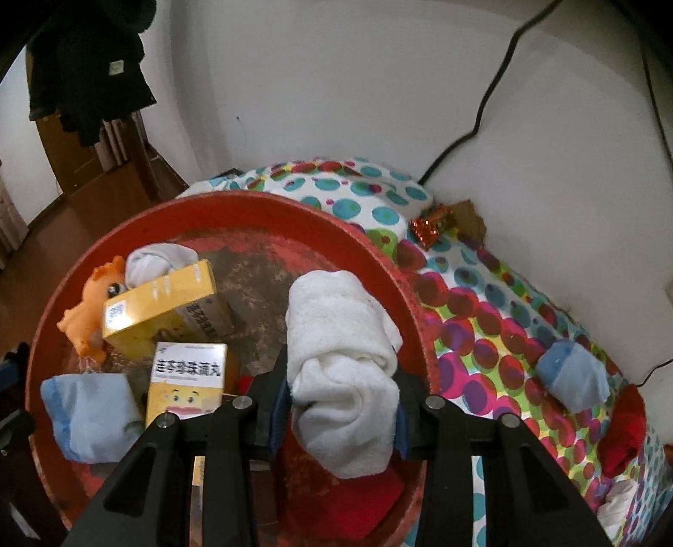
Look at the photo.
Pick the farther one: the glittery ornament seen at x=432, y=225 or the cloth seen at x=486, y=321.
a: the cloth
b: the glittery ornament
b
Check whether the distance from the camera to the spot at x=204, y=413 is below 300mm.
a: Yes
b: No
a
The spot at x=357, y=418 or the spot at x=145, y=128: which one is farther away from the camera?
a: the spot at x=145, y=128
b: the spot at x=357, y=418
a
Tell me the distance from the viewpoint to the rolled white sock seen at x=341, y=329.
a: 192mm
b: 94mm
b
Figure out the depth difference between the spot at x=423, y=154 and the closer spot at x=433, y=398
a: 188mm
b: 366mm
a
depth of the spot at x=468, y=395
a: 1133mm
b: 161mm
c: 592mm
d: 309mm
b
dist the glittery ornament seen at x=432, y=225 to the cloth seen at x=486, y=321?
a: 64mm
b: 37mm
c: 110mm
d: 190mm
c
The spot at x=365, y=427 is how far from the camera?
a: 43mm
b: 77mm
b
